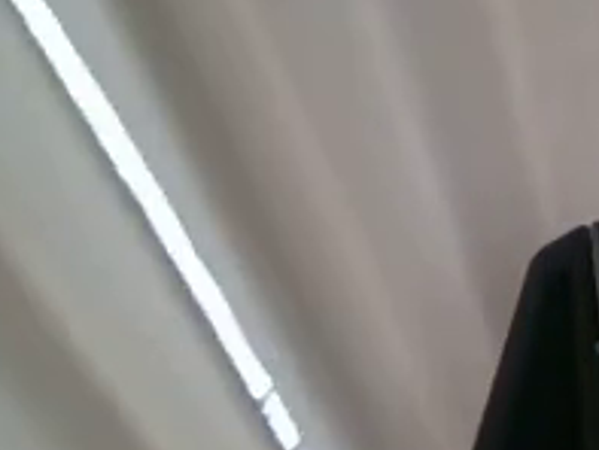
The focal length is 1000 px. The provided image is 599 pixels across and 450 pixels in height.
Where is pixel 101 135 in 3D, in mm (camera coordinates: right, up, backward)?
(-118, 55, -672)

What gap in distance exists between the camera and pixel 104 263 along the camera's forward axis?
0.760 m

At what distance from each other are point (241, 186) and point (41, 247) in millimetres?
152

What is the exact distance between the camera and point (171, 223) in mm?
726

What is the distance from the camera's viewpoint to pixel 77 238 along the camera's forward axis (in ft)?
2.449

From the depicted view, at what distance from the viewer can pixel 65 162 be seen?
69.0 cm

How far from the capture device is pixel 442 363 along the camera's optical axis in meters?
0.896

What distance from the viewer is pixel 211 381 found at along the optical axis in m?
0.841

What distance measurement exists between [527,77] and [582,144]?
80mm

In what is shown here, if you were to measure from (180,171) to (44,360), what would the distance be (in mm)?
258

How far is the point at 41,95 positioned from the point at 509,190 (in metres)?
0.342

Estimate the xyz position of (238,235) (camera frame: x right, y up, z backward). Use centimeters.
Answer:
(-4.0, -0.7, -74.4)

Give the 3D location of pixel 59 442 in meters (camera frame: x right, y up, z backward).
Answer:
(-0.199, -0.187, -0.907)

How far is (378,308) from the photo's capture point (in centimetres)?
84.4

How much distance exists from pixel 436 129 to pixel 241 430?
1.101ft

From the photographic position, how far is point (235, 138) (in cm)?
71.6

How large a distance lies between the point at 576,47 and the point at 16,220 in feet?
1.348

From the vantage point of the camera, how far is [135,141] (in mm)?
672
